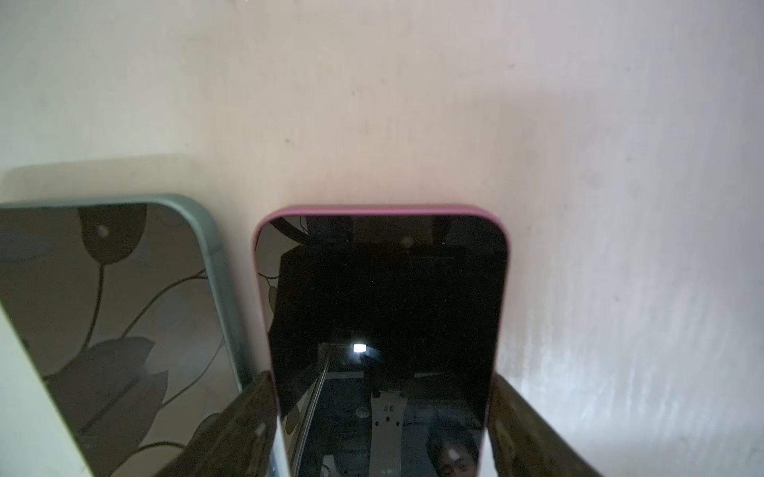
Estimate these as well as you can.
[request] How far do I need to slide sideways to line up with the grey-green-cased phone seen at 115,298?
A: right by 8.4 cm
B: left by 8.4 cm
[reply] B
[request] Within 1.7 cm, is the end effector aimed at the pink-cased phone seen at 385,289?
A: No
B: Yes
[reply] A
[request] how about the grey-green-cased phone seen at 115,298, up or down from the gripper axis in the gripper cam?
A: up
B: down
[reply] A
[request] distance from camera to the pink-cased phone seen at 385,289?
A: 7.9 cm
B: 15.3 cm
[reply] A
